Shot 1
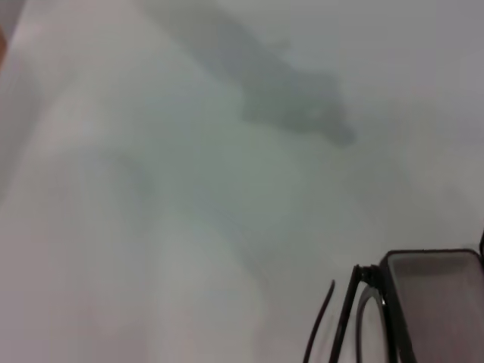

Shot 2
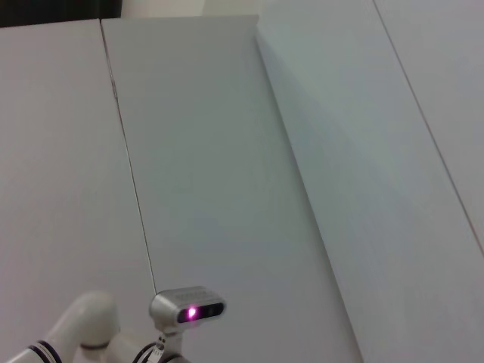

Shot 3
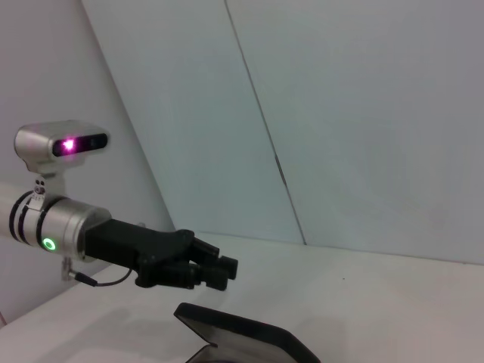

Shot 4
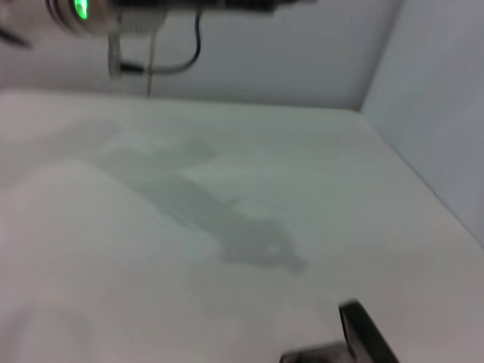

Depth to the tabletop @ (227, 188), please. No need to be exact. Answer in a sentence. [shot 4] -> I'd say 23 inches.
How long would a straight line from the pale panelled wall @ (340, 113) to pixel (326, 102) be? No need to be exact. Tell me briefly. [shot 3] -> About 1 inch, straight-line.
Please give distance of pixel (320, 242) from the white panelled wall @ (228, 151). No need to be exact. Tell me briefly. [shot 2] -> approx 12 inches
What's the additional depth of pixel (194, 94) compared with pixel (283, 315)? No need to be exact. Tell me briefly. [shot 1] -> By about 2 inches.
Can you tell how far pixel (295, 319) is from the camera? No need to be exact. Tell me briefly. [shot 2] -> 40 inches.
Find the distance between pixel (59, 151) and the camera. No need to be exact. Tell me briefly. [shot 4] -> About 23 inches from the camera.
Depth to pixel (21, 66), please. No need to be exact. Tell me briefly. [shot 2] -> Estimated at 42 inches.
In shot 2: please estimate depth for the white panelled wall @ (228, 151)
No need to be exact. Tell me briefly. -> 44 inches from the camera.
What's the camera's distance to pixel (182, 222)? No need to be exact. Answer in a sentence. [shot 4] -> I'd say 20 inches.
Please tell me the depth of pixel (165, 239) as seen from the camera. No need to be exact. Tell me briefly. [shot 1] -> Roughly 9 inches from the viewpoint.
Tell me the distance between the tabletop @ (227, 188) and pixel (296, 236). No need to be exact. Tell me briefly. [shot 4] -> ~4 inches
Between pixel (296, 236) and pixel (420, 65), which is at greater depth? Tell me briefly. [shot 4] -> Probably pixel (420, 65).
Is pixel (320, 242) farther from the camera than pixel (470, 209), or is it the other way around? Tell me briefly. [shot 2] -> Pixel (320, 242), by depth.
